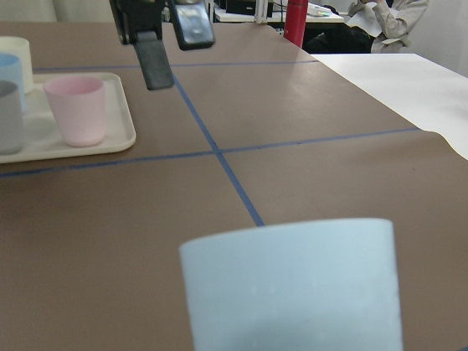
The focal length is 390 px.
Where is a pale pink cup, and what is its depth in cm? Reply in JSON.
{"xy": [75, 96], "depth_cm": 50.3}
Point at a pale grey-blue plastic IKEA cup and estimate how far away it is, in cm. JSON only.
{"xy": [295, 305], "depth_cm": 9.9}
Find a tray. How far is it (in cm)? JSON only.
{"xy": [43, 142], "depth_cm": 55.5}
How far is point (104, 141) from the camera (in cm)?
57.6
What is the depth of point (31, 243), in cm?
39.9
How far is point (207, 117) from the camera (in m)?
0.682
